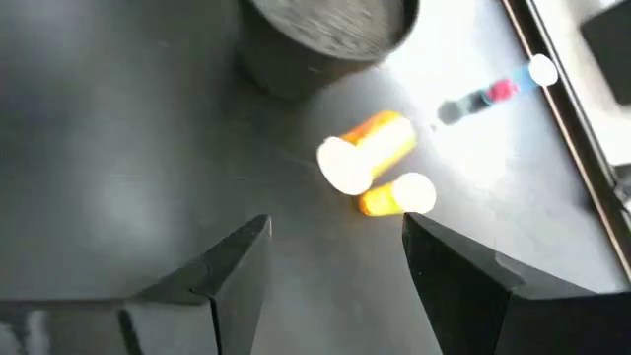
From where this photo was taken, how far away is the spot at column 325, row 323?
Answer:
8.9 inches
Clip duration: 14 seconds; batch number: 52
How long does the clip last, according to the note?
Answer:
14 seconds
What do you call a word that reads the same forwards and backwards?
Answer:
A palindrome
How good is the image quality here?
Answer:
It's rather blurry, with bright glare washing out part of the surface.
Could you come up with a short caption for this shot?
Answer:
Orange containers with white caps lie between a gripper's open jaws and a dark pot.
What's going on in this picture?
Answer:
Two dark gripper fingers reach over a dark surface toward two orange, white-ended containers, with a dark round pot and a slim blue, pink and black object nearby.
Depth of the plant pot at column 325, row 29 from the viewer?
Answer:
7.2 inches
